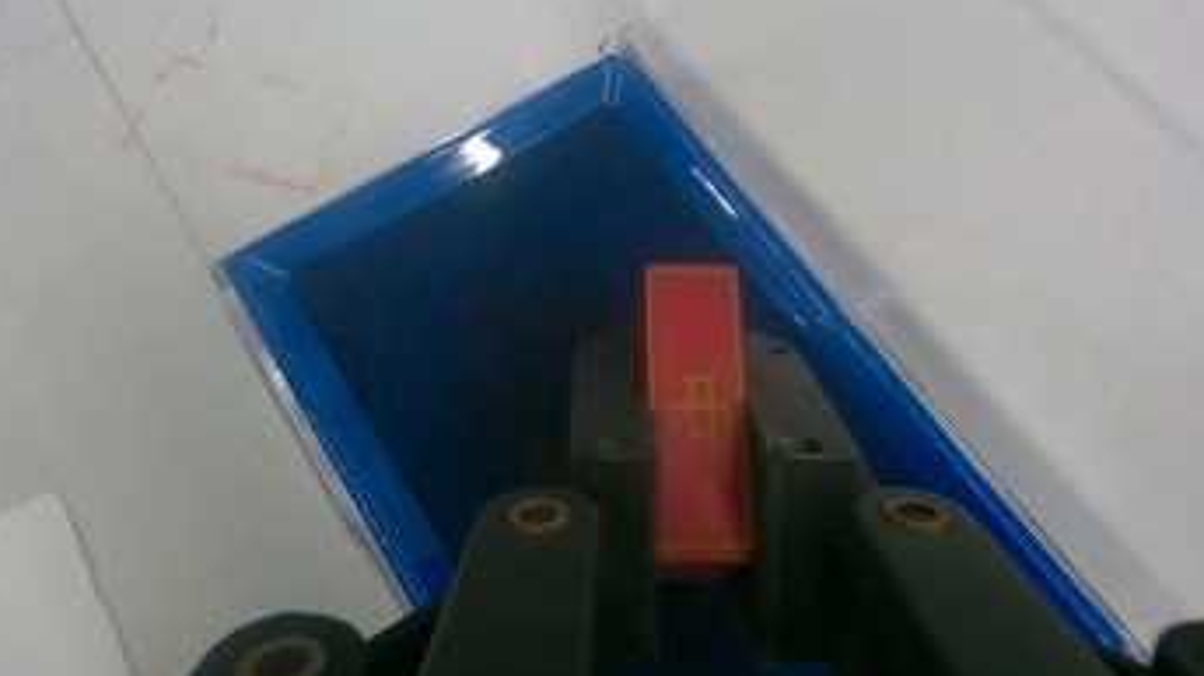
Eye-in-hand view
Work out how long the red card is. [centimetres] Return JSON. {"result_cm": 3.7}
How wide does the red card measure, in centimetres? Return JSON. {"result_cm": 1.1}
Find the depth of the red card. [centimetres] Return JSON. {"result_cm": 8.8}
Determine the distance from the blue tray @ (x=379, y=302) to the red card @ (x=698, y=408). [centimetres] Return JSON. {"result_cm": 6.3}
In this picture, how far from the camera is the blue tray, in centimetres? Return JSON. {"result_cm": 12.6}
